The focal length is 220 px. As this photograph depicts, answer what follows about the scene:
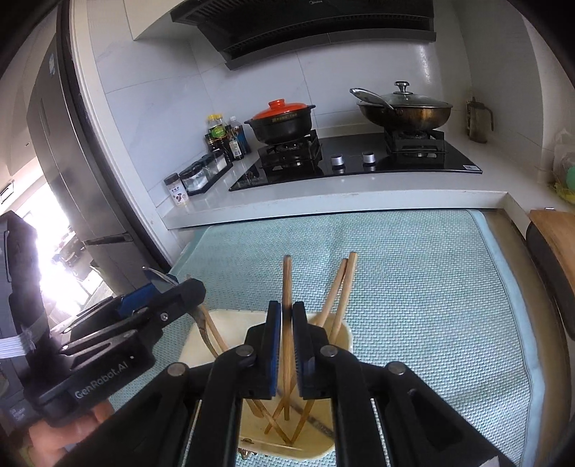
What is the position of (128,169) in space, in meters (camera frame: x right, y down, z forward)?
(-0.487, -0.249, 0.530)

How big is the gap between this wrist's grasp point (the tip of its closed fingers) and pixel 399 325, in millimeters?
228

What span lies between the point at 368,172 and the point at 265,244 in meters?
0.314

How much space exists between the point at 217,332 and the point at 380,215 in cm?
40.6

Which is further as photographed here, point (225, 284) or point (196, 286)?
point (225, 284)

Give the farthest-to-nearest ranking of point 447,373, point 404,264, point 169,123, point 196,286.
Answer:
point 169,123
point 404,264
point 447,373
point 196,286

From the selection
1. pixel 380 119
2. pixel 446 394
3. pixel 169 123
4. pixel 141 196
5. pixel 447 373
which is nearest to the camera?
pixel 446 394

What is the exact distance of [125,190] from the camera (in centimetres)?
54.5

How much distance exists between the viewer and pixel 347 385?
6.0cm

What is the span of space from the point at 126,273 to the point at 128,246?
0.328 m

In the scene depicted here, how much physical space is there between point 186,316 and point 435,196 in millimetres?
583

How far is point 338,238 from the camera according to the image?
44.4 centimetres

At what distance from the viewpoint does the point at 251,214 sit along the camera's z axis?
56.8 cm

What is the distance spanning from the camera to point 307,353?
0.261ft

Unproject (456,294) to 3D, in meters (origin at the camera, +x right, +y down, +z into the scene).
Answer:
(0.276, 0.073, 0.268)

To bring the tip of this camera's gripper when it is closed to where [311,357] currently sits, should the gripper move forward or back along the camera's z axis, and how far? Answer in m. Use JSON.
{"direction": "back", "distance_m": 0.052}

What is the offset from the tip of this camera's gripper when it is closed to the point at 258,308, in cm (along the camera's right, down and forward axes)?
(-4.4, 6.7, 23.8)

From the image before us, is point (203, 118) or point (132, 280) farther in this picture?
point (132, 280)

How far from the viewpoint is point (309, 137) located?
691mm

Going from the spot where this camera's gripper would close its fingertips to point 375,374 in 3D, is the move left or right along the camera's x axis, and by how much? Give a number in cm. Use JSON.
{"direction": "right", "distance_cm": 3.4}

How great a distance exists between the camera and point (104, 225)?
0.748 meters

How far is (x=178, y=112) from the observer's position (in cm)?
70.9

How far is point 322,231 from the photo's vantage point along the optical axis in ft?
1.548

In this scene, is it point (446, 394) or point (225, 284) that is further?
point (225, 284)

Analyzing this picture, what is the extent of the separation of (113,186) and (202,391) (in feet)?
2.490

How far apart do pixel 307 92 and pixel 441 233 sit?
805 mm

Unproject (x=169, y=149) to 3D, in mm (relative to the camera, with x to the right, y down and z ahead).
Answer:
(-432, -375, 695)
